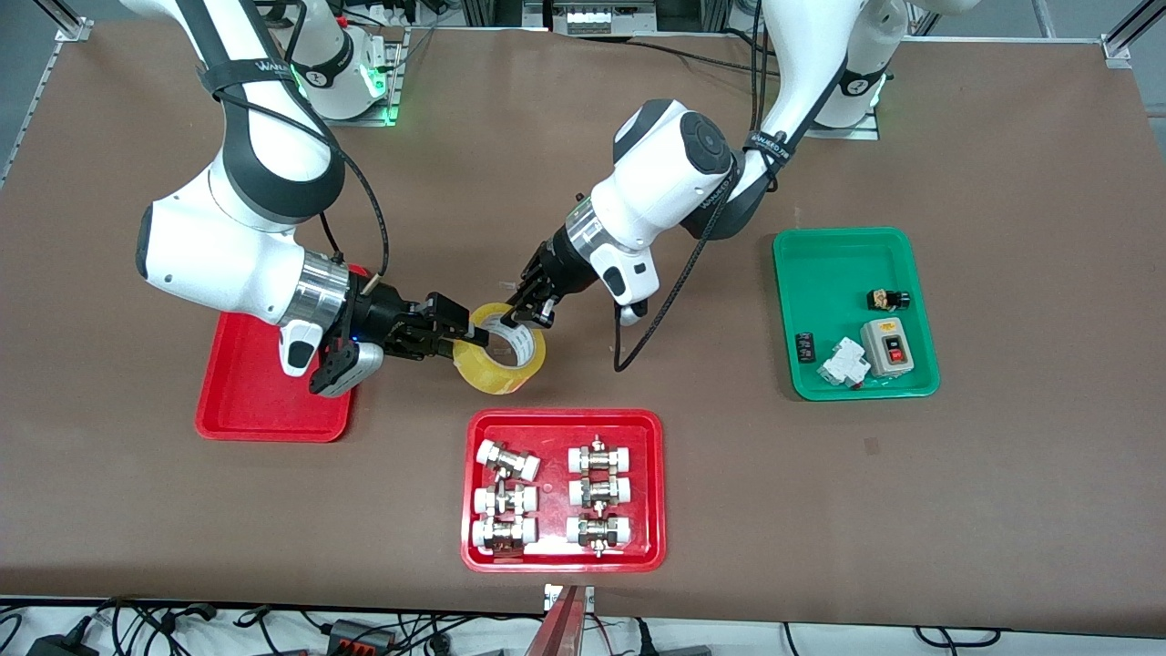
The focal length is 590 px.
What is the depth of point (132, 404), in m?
1.077
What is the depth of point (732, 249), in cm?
117.2
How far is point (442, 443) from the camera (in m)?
1.050
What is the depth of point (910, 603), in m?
0.965
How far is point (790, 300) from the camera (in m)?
1.116
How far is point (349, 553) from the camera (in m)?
0.989
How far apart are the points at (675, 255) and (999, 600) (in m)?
0.794
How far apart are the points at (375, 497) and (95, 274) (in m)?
0.730
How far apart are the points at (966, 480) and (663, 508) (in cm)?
53.3
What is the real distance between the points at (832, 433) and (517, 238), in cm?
69.0
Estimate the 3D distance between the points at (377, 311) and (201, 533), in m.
0.655
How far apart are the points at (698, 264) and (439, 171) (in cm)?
56.4
